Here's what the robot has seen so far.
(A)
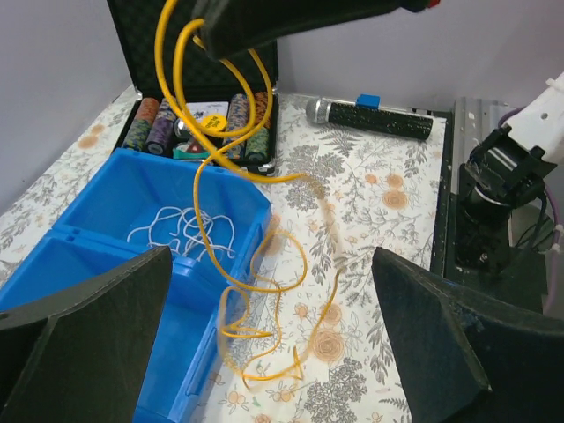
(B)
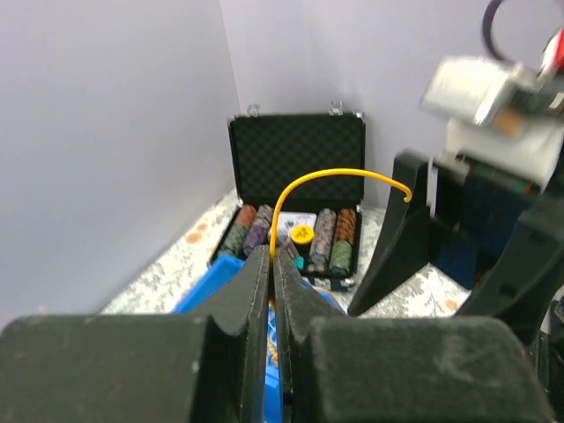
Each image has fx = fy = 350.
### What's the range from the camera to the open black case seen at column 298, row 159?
~0.770 m

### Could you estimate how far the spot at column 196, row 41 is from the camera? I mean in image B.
~0.754 m

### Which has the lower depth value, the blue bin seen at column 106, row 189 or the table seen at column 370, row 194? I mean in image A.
the blue bin

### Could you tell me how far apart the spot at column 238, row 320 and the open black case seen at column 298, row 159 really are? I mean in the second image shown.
~0.715 m

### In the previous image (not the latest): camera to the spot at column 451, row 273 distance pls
~0.476 m

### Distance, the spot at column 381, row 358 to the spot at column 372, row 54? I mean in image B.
~0.728 m

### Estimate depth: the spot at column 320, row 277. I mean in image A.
~0.486 m

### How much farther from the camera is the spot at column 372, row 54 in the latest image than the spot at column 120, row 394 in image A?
0.558 m

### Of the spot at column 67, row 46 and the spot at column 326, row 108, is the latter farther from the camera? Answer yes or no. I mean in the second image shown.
yes

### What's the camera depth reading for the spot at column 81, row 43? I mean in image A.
~0.683 m

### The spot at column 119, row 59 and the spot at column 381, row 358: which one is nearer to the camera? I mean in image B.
the spot at column 381, row 358

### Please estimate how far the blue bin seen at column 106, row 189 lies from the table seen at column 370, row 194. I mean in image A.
~0.405 m

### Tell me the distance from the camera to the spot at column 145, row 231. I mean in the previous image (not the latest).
~0.548 m

